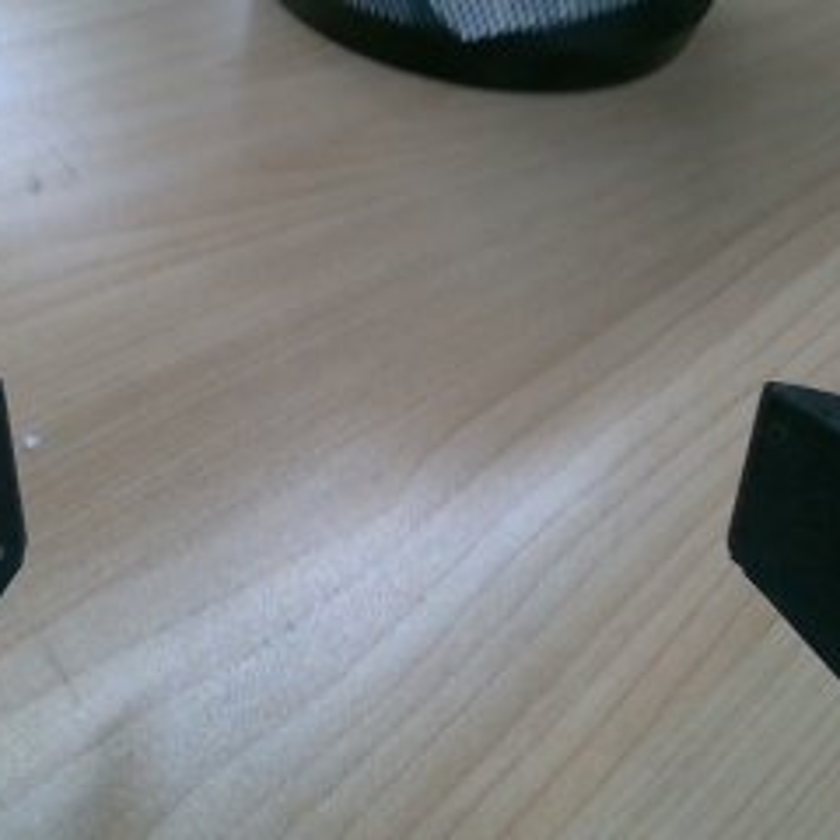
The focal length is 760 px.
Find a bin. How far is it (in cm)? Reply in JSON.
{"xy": [498, 40], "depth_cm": 26.2}
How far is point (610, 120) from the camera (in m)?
0.269
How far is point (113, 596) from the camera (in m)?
0.151
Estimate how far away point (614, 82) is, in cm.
28.1
